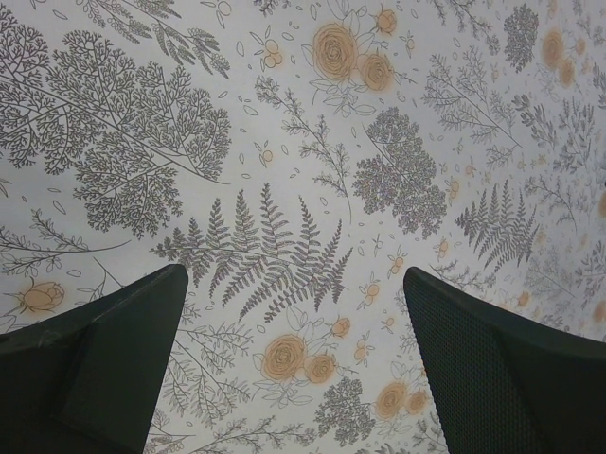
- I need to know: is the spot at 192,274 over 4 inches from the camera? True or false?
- true
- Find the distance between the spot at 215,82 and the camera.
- 9.1 inches
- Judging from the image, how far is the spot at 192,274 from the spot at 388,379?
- 9.1 inches
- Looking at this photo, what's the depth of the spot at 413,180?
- 13.0 inches
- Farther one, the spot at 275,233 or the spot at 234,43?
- the spot at 275,233
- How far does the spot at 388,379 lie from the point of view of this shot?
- 14.3 inches
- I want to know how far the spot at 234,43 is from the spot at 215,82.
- 1.1 inches
